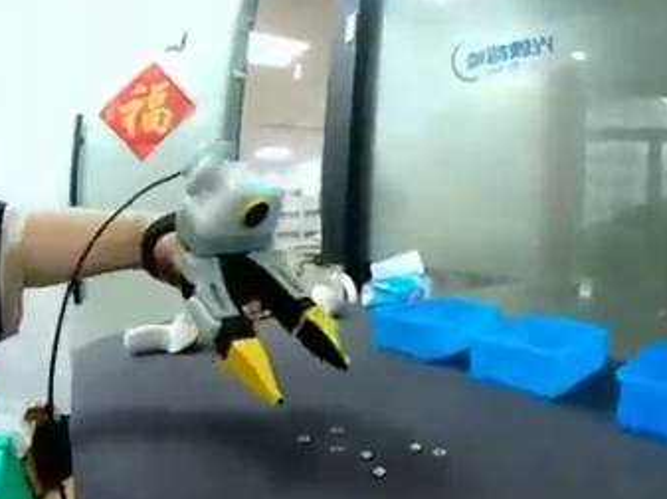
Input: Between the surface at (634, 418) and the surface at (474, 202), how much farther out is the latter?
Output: Approximately 52.4 centimetres.
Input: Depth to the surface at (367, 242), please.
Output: Approximately 107.4 centimetres.
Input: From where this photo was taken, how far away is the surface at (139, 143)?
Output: Approximately 167.8 centimetres.
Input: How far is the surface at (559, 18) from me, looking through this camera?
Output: Approximately 60.9 centimetres.
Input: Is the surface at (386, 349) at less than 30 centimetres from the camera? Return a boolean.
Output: False
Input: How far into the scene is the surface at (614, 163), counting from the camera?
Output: Approximately 54.3 centimetres.
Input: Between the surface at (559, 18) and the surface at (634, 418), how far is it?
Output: Approximately 69.2 centimetres.
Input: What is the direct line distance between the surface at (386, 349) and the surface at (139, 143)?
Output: Approximately 159.6 centimetres.
